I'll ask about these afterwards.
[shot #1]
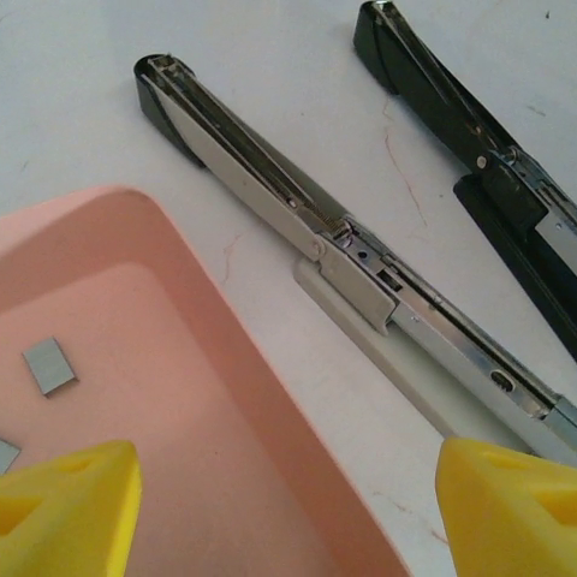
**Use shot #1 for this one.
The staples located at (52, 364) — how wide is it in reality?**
Just about 1.3 centimetres.

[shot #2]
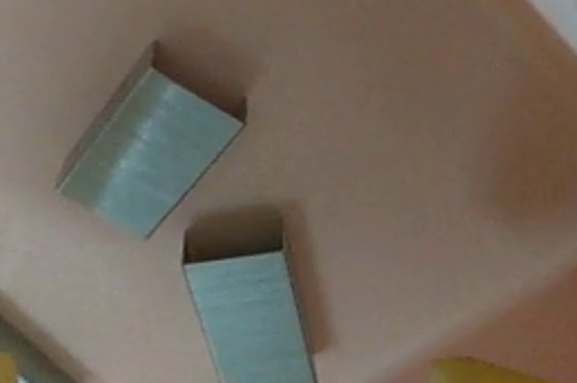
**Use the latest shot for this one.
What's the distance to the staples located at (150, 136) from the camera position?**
Roughly 9.5 centimetres.

